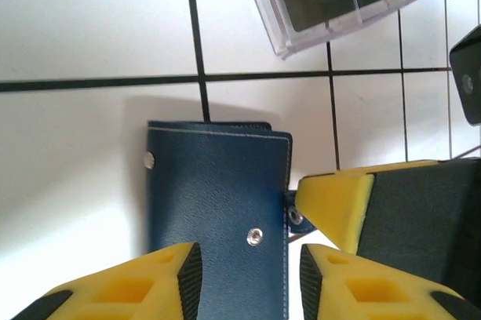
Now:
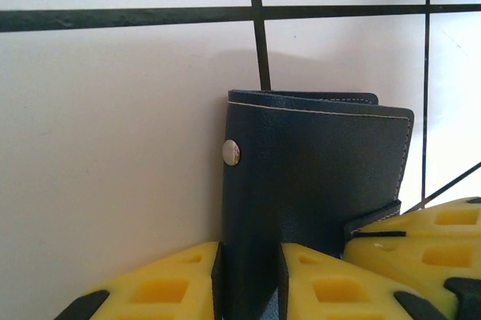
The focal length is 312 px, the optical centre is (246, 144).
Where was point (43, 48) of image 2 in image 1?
[72, 100]
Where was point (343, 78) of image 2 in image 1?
[265, 120]
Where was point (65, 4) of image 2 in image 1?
[86, 76]
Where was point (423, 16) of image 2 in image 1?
[327, 78]
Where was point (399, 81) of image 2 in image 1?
[311, 122]
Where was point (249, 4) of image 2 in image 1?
[196, 73]
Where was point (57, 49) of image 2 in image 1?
[80, 101]
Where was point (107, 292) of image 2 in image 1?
on the gripper
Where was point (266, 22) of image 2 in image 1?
[207, 84]
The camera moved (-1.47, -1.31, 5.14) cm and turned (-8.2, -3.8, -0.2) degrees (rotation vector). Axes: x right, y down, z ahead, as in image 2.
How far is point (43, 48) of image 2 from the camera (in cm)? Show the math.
Match in image 1: (72, 100)
Lens distortion: small
Corrected for the turn = (72, 100) rotated by (8.2, 3.8, 0.2) degrees = (94, 55)
Parallax in x = 94 - 43 = 51 px
Pixels from centre = 94 - 246 = -152 px
Depth = (focal length * move right - pixels from centre * move ahead) / parallax = (312 * (-1.47) - (-152) * 5.14) / 51 = (-458.64 - (-781.28)) / 51 = 322.64 / 51 = 6.3 cm
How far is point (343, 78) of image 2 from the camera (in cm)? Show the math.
Match in image 1: (265, 120)
Lens distortion: small
Corrected for the turn = (265, 120) rotated by (8.2, 3.8, 0.2) degrees = (287, 74)
Parallax in x = 287 - 343 = -56 px
Pixels from centre = 287 - 246 = 41 px
Depth = (focal length * move right - pixels from centre * move ahead) / parallax = (312 * (-1.47) - 41 * 5.14) / (-56) = (-458.64 - 210.74) / (-56) = -669.38 / (-56) = 12.0 cm
